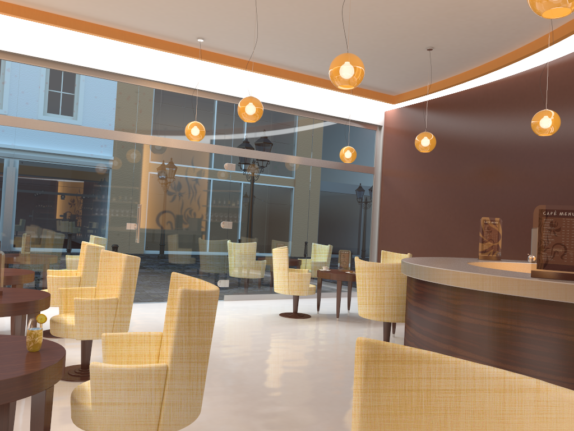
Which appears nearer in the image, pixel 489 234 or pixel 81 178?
pixel 489 234

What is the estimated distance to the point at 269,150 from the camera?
8.94 m

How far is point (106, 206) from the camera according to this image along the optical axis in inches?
296

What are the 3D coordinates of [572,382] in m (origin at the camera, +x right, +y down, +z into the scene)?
(1.48, 0.86, 2.58)

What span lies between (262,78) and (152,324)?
15.2ft

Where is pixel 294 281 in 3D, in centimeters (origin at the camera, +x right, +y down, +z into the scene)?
(11, 94, 711)

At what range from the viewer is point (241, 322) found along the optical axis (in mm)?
6682

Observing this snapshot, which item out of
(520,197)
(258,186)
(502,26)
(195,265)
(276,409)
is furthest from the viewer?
(258,186)

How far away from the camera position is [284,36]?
703cm

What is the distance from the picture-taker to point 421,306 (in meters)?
3.49

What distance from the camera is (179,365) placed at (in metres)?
2.24

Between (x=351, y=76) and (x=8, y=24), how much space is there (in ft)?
17.5

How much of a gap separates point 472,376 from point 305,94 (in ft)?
27.6

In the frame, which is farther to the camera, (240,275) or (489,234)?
(240,275)

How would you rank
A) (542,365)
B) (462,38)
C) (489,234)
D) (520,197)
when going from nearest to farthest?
(542,365)
(489,234)
(462,38)
(520,197)

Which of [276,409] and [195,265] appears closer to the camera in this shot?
[276,409]

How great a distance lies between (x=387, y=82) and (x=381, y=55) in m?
1.38

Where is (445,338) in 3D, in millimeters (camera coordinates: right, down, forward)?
(1016, 789, 3189)

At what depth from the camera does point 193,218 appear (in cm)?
822

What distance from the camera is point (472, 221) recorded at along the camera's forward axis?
811 cm

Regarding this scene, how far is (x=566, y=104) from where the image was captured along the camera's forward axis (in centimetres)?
655

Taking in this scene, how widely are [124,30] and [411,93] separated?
517 cm

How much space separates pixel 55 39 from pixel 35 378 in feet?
21.0
